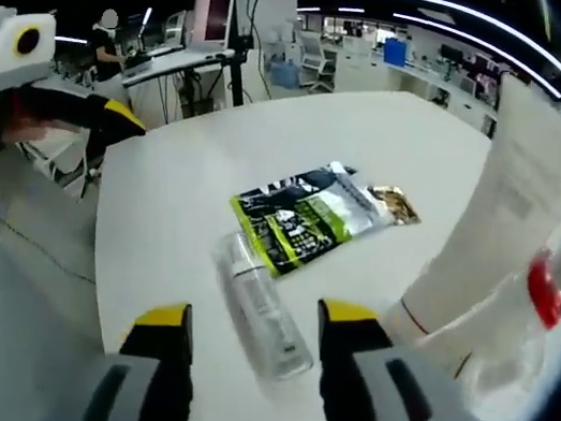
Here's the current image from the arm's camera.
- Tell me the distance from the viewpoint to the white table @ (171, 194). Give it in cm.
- It's roughly 25.5 centimetres from the lens.
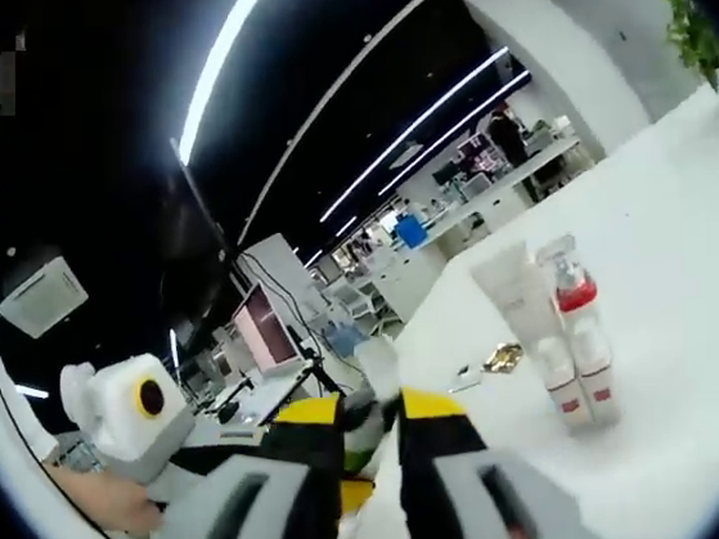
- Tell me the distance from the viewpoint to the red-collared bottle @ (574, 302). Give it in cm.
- It's roughly 15.9 centimetres from the lens.
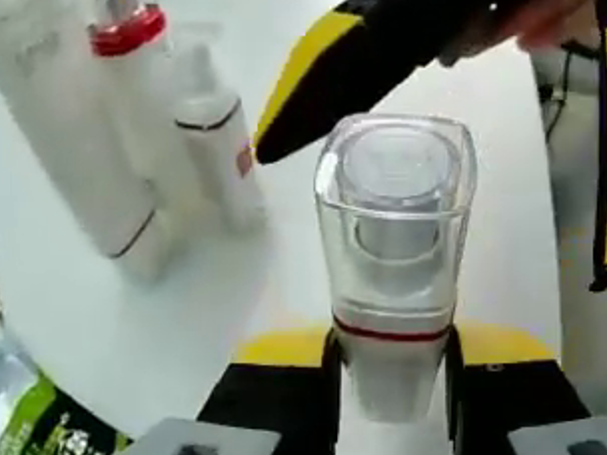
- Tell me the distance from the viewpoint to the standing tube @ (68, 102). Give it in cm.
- It's roughly 15.2 centimetres from the lens.
